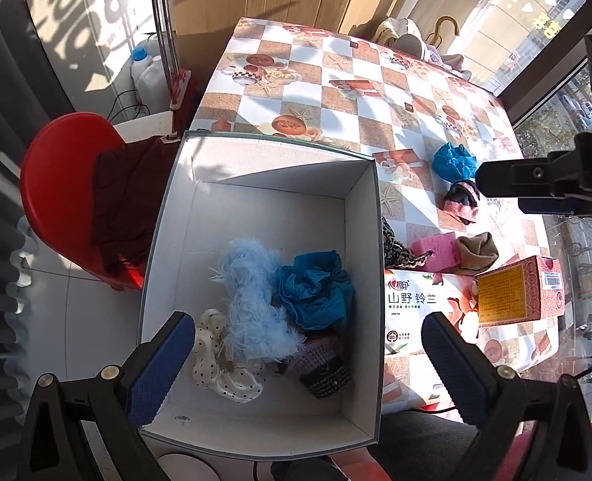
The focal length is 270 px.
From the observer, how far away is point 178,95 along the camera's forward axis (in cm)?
79.0

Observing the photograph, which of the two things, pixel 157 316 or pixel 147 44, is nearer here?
pixel 157 316

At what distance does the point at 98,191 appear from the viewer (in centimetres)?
50.3

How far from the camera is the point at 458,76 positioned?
572 millimetres

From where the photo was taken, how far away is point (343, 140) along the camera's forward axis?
0.402m

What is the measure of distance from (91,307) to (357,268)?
91.4 centimetres

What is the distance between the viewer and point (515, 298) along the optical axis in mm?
247

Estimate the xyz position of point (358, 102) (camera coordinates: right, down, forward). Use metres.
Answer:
(0.111, -0.251, 0.436)

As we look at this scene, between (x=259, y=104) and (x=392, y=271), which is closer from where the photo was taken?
(x=392, y=271)

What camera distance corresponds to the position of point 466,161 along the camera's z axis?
1.284 feet

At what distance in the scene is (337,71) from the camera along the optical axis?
0.457 m

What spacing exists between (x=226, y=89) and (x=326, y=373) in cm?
43.8

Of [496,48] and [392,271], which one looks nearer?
[392,271]

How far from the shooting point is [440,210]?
1.303 feet

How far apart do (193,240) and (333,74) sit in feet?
1.327

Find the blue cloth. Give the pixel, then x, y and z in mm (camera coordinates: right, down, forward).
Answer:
[316,291], at (20, 51, 264)

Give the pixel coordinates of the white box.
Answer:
(360,245)

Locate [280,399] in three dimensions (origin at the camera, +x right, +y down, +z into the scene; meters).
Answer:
(-0.019, 0.177, 0.265)

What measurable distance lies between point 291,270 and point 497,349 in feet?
1.250
